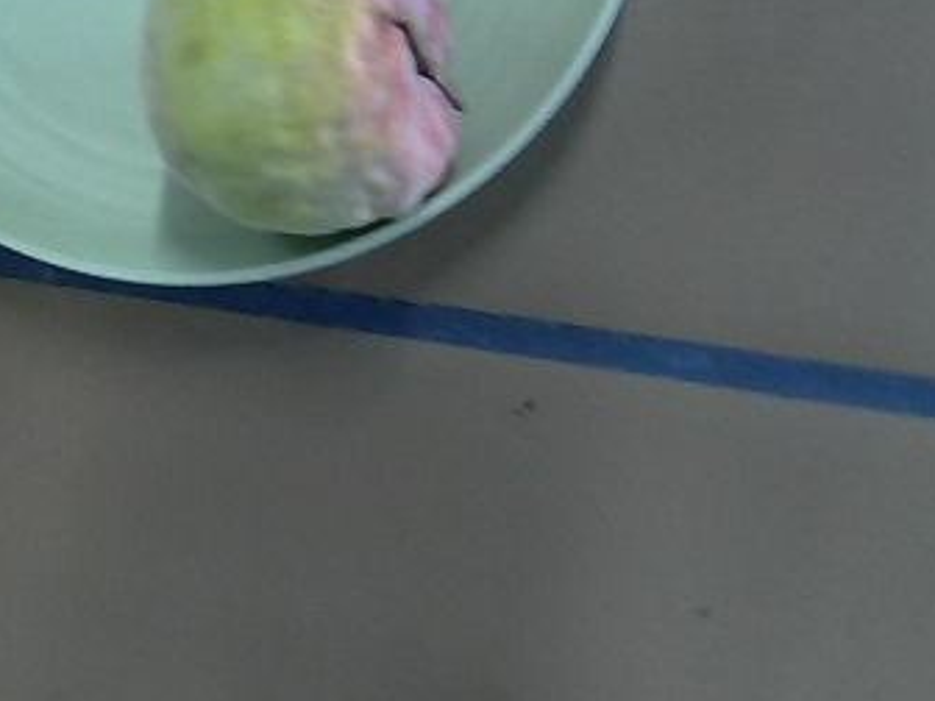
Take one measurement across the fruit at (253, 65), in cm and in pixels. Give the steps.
Real size ≈ 7.2 cm
Edge pixels: (146, 79), (450, 40)
Apparent size = √((450 − 146)² + (79 − 40)²) = 306 px
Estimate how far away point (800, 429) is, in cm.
32.0
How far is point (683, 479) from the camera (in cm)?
32.2
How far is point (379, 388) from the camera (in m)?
0.332
